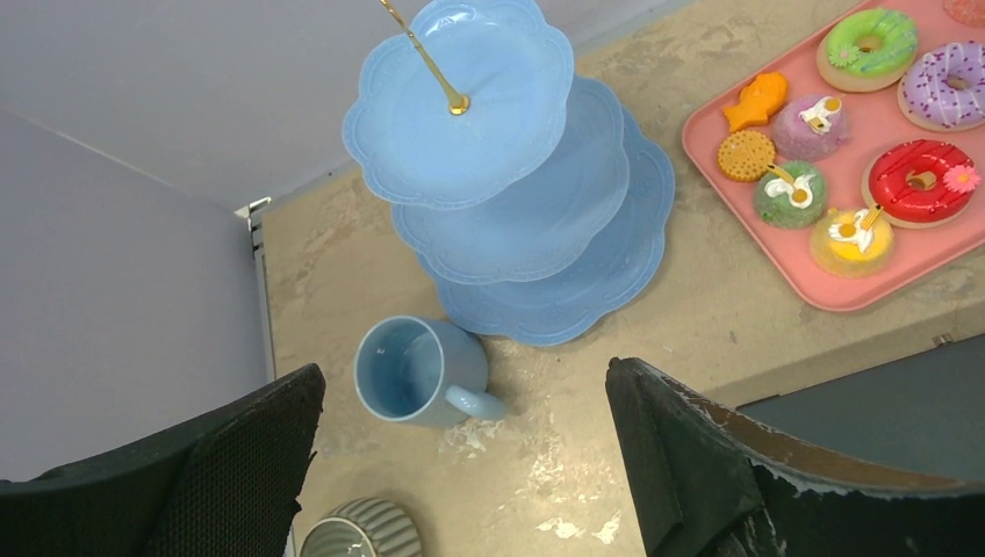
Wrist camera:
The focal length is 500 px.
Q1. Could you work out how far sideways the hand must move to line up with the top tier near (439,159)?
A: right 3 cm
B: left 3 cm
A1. B

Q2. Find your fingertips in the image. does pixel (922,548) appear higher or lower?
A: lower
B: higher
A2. A

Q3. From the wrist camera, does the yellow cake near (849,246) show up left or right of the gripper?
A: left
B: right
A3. B

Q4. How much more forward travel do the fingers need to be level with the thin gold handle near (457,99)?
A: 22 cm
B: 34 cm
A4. A

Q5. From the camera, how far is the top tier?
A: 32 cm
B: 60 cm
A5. A

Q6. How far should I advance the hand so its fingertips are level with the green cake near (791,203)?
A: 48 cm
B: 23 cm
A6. B

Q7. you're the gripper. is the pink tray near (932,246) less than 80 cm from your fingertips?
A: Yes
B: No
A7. A

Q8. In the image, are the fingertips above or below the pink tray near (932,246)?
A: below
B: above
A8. A

